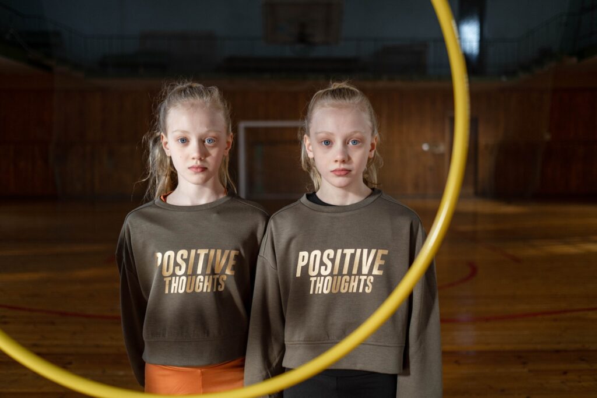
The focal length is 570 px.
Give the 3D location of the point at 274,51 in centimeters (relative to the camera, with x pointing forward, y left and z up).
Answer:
(1482, 61, 380)

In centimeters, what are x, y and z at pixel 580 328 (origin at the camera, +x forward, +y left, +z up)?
(380, -187, -86)

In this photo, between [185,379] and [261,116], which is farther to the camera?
[261,116]

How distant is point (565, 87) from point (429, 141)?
409 centimetres

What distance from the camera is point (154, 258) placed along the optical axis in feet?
5.21

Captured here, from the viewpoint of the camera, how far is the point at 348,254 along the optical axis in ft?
4.91

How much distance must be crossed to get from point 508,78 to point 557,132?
95.1 inches

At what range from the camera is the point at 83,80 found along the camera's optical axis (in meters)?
14.9

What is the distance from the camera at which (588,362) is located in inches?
126

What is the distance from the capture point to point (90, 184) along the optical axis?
15.6 metres

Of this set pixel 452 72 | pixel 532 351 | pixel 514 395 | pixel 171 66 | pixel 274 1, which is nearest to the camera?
pixel 452 72

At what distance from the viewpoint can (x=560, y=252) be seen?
23.0ft

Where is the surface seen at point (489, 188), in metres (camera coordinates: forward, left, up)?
(15.97, -5.31, 0.29)

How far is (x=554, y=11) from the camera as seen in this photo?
44.0 ft

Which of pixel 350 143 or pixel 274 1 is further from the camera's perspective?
pixel 274 1

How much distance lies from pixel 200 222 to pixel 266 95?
574 inches

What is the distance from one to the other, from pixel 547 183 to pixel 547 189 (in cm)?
18

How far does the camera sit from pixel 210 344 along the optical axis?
5.14 ft

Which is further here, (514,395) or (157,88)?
(157,88)

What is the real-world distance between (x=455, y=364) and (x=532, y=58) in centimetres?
1333

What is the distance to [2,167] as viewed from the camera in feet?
52.2

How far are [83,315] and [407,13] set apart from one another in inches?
510

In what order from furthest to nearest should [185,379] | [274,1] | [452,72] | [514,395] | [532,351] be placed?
[274,1], [532,351], [514,395], [185,379], [452,72]
